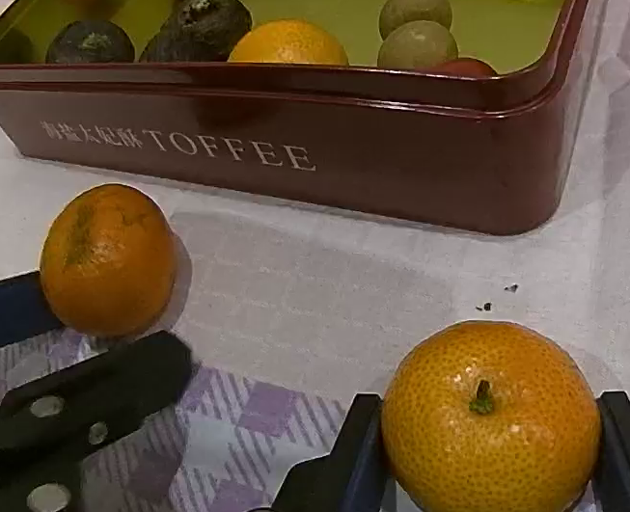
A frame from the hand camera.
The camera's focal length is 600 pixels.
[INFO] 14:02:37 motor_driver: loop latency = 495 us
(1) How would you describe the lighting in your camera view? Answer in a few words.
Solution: Somewhat dim, with soft shadows
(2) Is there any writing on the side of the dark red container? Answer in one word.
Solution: Yes
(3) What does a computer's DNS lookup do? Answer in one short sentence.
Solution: It translates a domain name into an IP address.
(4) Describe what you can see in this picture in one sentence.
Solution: Two orange citrus fruits sit near black gripper parts on a pale and purple-checked cloth surface, in front of a dark red toffee box holding more fruit.
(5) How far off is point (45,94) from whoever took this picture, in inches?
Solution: From the lens, point (45,94) is about 7.4 inches away.
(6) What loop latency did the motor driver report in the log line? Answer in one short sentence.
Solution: The motor driver reported a loop latency of 495 us.
